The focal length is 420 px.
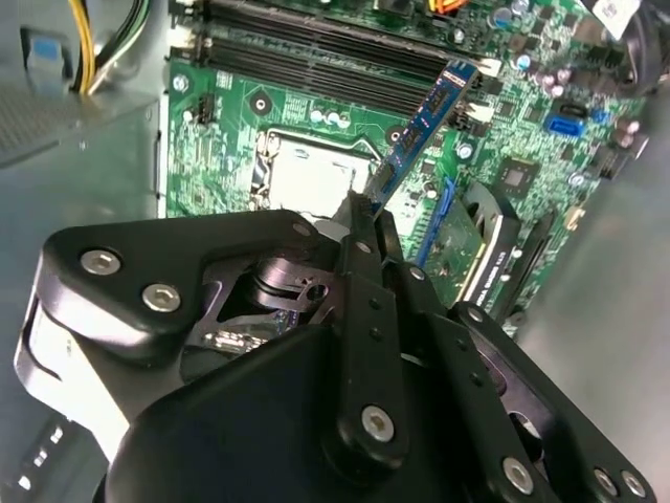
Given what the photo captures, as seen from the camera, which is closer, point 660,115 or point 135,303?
point 135,303

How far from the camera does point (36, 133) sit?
15.7 centimetres

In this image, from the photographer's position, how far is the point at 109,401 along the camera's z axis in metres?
0.065

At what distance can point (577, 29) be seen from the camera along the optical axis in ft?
0.643

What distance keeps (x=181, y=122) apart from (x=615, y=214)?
0.241 metres

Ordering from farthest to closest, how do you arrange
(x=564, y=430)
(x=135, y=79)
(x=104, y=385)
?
(x=135, y=79), (x=564, y=430), (x=104, y=385)

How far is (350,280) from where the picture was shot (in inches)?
3.99

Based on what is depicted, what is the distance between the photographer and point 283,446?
0.062 meters

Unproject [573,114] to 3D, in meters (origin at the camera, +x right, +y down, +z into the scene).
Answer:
(0.122, -0.068, 0.209)

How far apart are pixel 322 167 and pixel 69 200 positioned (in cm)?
12.3

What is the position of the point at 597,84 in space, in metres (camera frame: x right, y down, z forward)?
(0.117, -0.073, 0.182)

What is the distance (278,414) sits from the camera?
0.067m

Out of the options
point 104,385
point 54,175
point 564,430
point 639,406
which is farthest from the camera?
point 639,406

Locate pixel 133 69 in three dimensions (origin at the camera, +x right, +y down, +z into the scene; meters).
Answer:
(-0.110, -0.098, 0.226)

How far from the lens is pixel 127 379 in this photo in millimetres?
68

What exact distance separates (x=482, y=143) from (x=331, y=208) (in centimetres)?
9.1

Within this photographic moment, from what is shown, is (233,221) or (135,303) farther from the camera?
(233,221)

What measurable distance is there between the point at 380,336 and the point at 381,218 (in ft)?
0.268

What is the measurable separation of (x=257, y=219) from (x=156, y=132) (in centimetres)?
16.5

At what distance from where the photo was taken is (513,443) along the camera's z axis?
7.4 centimetres

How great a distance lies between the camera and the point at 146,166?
0.237m

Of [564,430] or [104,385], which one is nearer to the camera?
[104,385]

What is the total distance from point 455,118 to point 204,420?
7.51 inches
